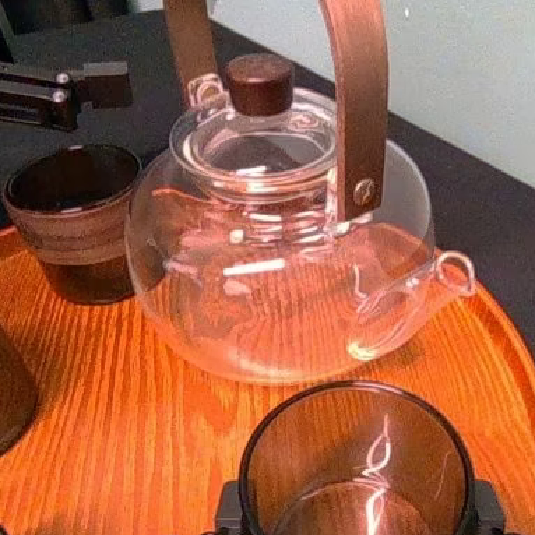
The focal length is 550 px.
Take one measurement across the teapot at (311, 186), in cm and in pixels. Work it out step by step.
Real size ≈ 13.0 cm
Edge pixels: (137, 186), (425, 186)
Size in pixels = 425 − 137 = 288 px
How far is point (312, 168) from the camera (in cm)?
21.0
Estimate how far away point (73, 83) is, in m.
0.24
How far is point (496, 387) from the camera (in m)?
0.25
